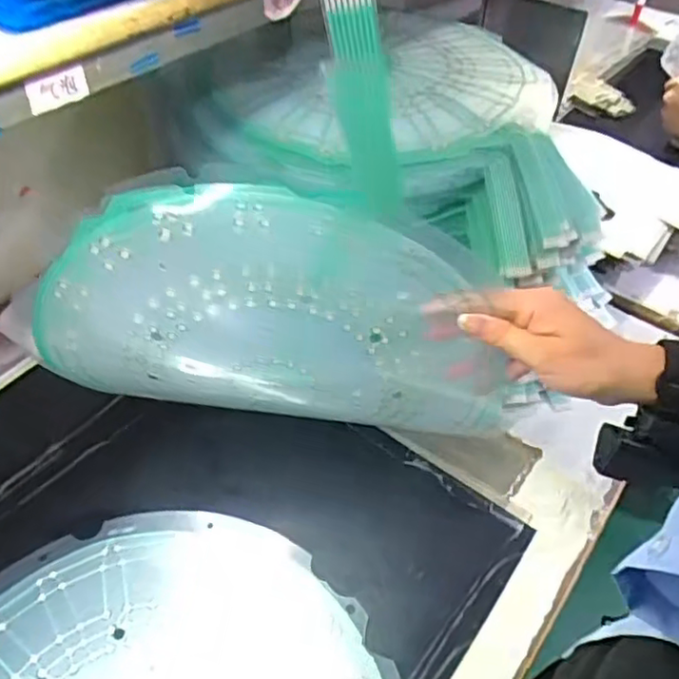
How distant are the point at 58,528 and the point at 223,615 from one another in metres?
0.177

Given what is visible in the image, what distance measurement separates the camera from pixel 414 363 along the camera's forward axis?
45.7cm

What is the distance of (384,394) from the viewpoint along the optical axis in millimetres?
481

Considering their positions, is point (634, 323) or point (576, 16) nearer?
point (634, 323)

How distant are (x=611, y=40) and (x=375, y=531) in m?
1.234

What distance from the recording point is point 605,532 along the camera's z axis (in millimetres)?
553

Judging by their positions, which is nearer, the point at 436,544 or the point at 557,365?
the point at 557,365

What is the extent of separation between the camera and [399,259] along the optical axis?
1.289 ft

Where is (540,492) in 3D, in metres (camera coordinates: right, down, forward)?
(0.185, 0.140, 0.583)

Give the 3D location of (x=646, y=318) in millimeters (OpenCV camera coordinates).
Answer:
(358, -25, 740)

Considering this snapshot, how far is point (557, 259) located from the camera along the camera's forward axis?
22.08 inches

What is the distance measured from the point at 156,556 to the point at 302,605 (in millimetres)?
128

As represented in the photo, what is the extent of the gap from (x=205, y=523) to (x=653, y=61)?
1229 millimetres

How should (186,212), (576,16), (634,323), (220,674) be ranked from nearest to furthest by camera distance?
(186,212) → (220,674) → (634,323) → (576,16)

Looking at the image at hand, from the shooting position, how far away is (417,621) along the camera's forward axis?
1.637 ft

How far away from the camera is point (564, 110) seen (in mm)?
1043

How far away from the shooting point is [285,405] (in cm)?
53.7

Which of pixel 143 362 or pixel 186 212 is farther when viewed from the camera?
pixel 143 362

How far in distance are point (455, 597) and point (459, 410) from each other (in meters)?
0.153

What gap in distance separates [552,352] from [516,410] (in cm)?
24.7

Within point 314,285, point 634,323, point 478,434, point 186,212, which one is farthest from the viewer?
point 634,323

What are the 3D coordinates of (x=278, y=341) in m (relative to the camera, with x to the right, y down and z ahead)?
(-0.043, 0.002, 0.449)

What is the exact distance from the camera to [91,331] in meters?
0.446
